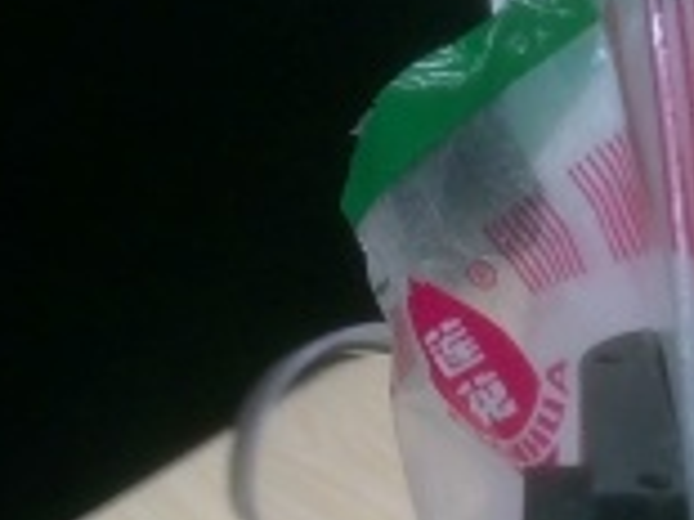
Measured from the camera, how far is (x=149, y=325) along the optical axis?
1179 mm

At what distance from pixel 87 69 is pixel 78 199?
0.136m

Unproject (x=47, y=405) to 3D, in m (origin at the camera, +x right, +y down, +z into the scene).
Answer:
(-0.319, 0.162, 1.151)

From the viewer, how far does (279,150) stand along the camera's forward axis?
1210mm

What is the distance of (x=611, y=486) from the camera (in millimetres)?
78

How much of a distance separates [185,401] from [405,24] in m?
0.525

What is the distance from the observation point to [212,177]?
1.183 meters

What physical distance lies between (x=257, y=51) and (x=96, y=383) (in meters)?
0.414

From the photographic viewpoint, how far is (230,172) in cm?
119.2

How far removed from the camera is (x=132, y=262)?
1.165m

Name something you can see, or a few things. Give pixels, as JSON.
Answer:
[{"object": "bag", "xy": [561, 253]}]

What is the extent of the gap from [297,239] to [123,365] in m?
0.246

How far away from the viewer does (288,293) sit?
1.233 meters

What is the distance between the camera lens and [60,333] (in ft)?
3.761

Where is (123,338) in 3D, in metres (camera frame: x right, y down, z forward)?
(-0.243, 0.090, 1.170)

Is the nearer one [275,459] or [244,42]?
[275,459]
